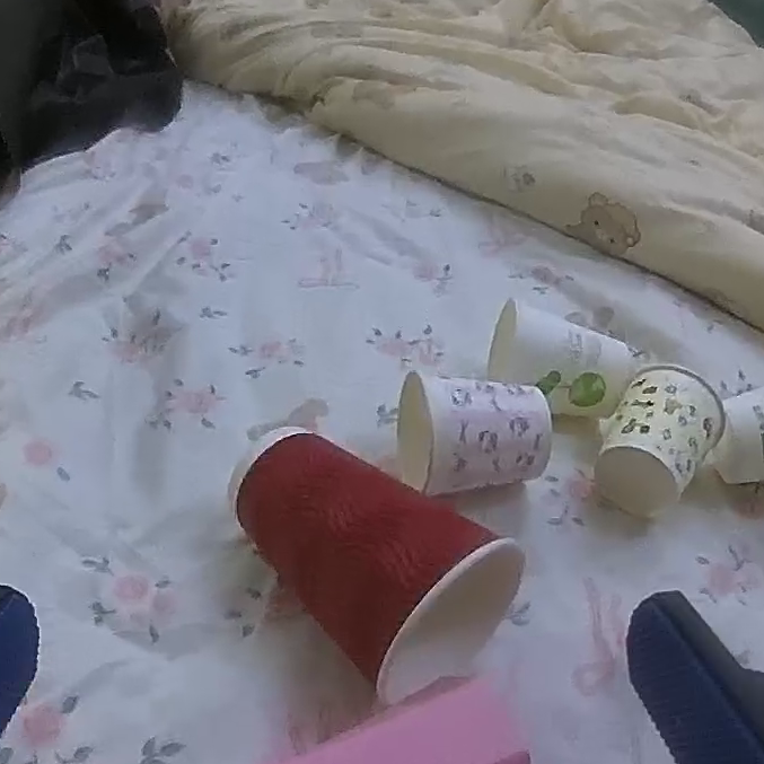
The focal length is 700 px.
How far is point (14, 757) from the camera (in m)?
0.242
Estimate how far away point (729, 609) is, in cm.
32.0
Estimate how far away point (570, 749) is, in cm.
26.9
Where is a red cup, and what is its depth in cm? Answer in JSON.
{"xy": [404, 579], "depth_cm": 25.2}
